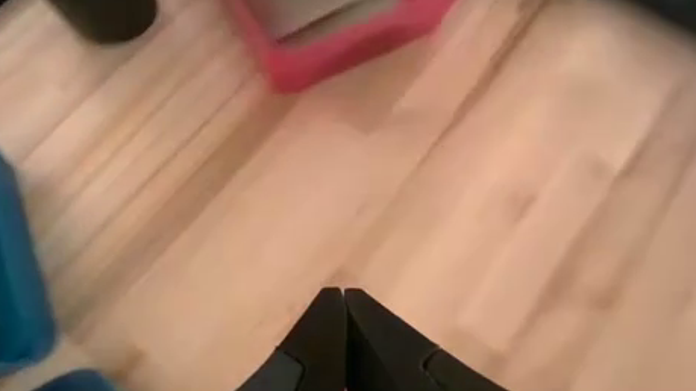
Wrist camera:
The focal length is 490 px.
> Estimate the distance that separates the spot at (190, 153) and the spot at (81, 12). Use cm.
13.7 cm or so.
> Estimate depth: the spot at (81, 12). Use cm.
37.4 cm.
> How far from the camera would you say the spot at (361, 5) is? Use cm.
42.1 cm.
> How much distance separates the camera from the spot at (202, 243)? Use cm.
The camera is 37.0 cm from the spot at (202, 243).
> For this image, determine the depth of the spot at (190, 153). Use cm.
39.7 cm or so.
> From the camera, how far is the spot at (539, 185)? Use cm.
42.6 cm.
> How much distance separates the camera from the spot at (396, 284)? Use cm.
That's 37.7 cm.
